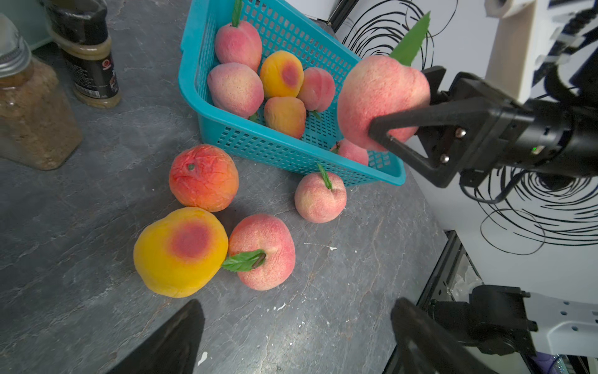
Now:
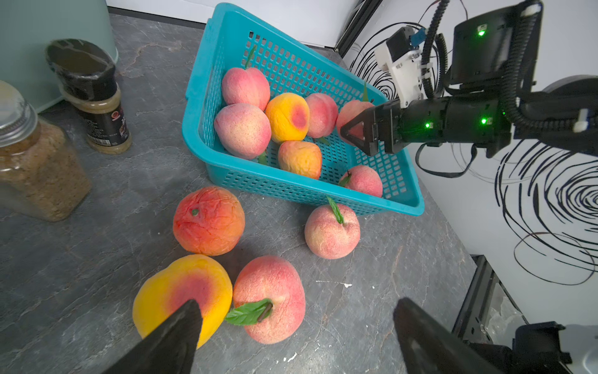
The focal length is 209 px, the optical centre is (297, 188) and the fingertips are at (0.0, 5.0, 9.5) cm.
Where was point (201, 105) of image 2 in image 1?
[196, 60]
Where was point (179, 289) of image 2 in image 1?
[179, 233]
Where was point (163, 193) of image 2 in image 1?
[155, 151]
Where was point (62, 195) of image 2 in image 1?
[55, 142]
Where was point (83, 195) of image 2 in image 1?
[74, 147]
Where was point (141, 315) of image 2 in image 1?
[143, 256]
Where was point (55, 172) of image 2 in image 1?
[48, 115]
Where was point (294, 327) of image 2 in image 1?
[285, 275]
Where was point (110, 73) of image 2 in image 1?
[101, 15]
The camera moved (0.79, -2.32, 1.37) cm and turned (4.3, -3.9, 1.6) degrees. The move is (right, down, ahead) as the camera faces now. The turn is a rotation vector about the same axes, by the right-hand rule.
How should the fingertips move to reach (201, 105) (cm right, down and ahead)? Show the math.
In image 1: (196, 60)
Lens distortion: small, but non-square pixels can throw off triangulation
Depth: about 20.6 cm
Right of the camera: about -9.5 cm
Down from the camera: about -7.7 cm
From the fingertips = (right, down, depth) - fingertips = (-9.5, -7.7, 20.6) - (0.0, 5.0, 9.5) = (-9.5, -12.7, 11.1) cm
If I closed now, would that point be between the fingertips? no
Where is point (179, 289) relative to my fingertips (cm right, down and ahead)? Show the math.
In image 1: (179, 233)
Lens distortion: small, but non-square pixels can throw off triangulation
Depth: about 16.8 cm
Right of the camera: about -9.5 cm
Down from the camera: about 7.5 cm
From the fingertips = (right, down, depth) - fingertips = (-9.5, 7.5, 16.8) - (0.0, 5.0, 9.5) = (-9.5, 2.5, 7.3) cm
If I closed now, would that point be between the fingertips? no
